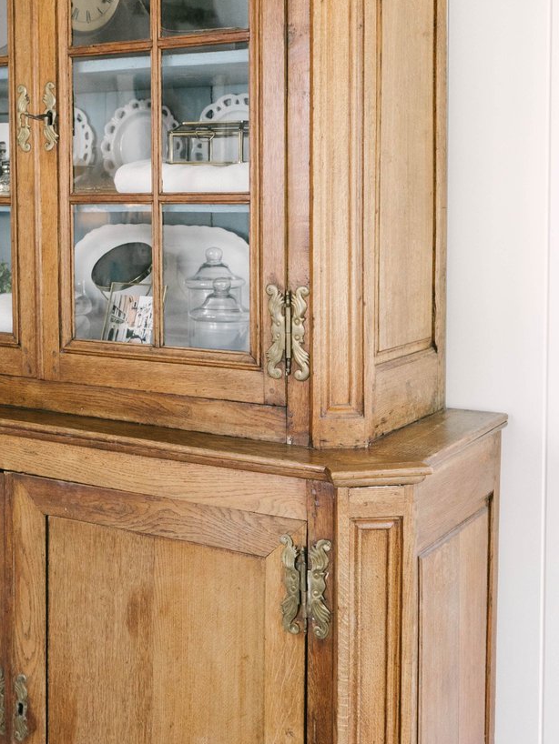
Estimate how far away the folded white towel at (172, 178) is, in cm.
183.7
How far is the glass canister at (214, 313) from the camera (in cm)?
183.4
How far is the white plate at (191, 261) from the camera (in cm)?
186.6
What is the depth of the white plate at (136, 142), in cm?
190.4
